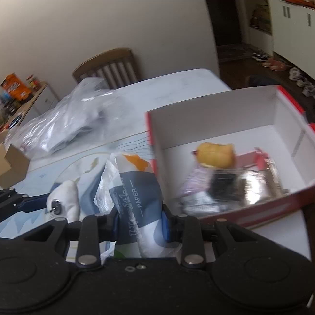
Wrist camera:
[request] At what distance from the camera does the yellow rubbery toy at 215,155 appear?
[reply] 30.0 centimeters.
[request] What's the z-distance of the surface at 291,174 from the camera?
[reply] 27.7 centimeters.
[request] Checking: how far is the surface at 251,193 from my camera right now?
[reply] 25.0 centimeters.
